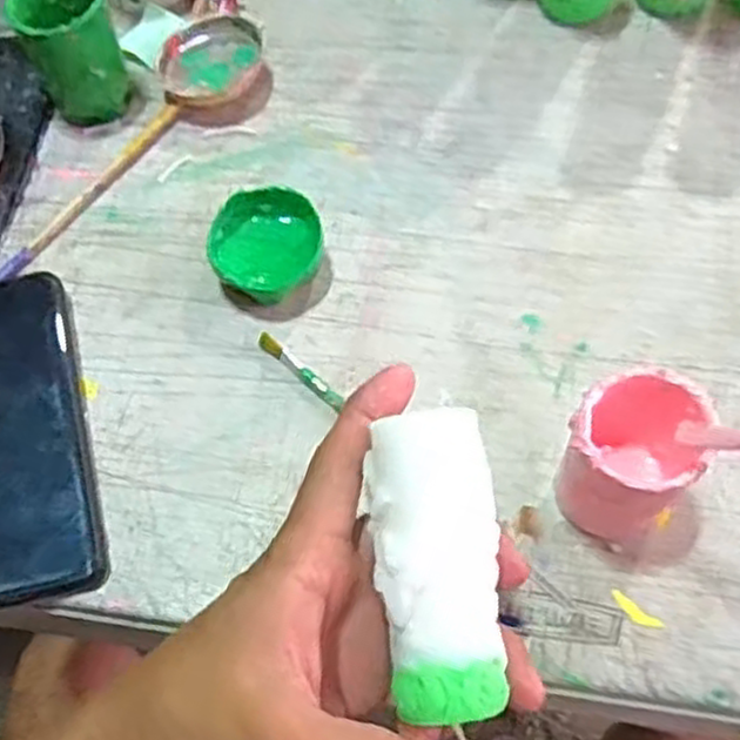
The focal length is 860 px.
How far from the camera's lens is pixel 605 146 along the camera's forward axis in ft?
1.596

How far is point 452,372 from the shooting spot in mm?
417

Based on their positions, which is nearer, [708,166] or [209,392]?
[209,392]

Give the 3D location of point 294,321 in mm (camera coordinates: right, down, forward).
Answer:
(-39, -21, 429)

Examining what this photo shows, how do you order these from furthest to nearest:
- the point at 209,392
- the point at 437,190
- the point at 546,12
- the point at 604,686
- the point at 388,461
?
the point at 546,12
the point at 437,190
the point at 209,392
the point at 604,686
the point at 388,461

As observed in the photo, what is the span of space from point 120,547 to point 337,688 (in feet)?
0.414

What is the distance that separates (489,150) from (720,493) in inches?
8.57

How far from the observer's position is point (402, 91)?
51.4 cm

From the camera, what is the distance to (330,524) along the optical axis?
0.291 metres

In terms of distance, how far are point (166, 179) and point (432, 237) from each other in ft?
0.486

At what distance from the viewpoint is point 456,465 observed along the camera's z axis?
0.289 metres

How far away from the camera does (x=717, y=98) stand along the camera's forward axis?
19.75 inches

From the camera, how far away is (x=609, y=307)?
0.434m

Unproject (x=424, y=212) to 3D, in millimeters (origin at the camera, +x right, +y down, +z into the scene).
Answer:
(26, -77, 467)

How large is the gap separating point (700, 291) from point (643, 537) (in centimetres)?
13.2

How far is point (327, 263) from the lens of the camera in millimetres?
445

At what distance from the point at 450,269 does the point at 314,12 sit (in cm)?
20.1

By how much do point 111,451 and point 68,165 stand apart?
0.590 ft

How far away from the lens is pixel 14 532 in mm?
367

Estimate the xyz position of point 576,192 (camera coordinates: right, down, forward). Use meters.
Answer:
(0.104, -0.086, 0.472)

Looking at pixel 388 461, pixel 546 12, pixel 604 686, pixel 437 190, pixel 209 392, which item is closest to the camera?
pixel 388 461

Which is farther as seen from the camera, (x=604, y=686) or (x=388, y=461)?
(x=604, y=686)
